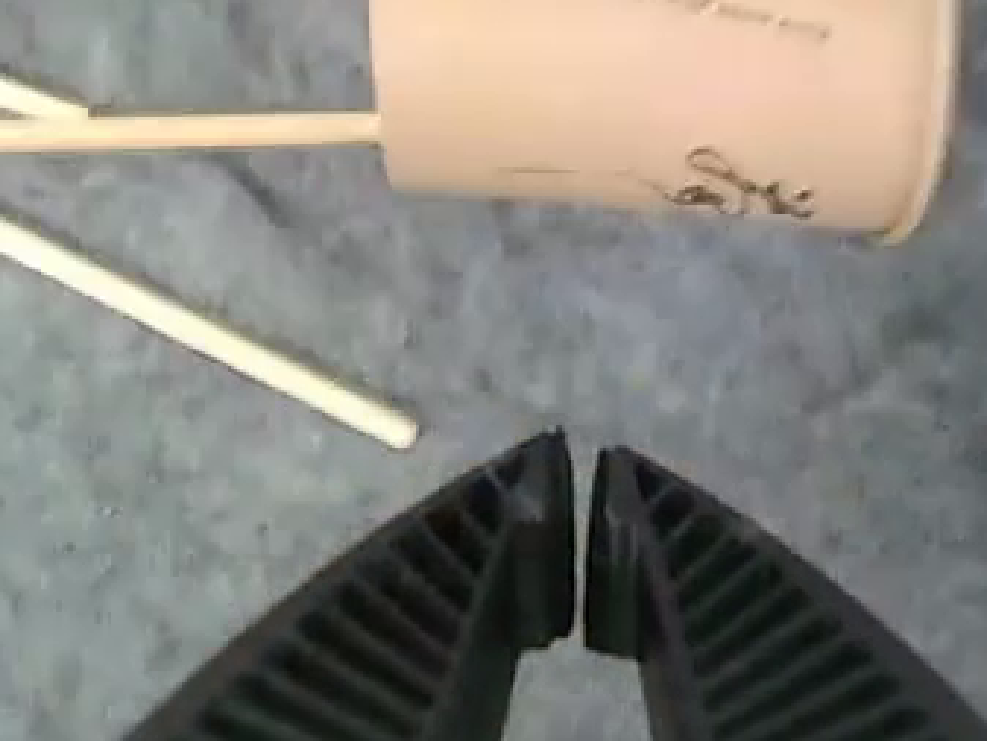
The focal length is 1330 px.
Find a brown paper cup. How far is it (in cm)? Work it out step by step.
Pixel: (692, 24)
Edge pixels: (373, 26), (956, 26)
Apparent span = 956 − 373 = 583 px
Actual span ≈ 8.5 cm
Depth = focal length × actual span / apparent span = 1330 × 8.5 / 583 = 19.4 cm
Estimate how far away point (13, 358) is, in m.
0.237
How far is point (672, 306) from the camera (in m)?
0.258
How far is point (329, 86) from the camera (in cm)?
24.8
